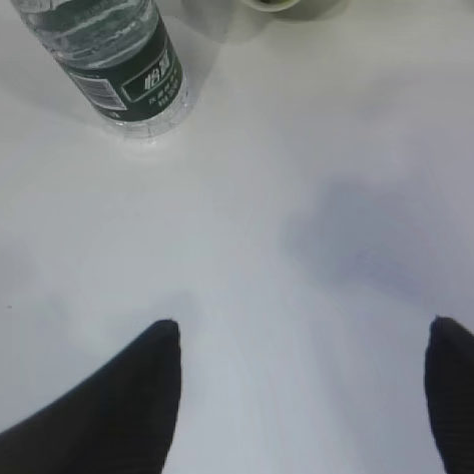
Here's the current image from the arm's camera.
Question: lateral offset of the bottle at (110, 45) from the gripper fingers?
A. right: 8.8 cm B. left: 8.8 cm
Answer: B

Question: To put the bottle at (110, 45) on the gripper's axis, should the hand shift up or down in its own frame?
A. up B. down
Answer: A

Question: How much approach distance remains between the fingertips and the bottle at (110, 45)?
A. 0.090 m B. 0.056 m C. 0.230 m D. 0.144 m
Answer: D

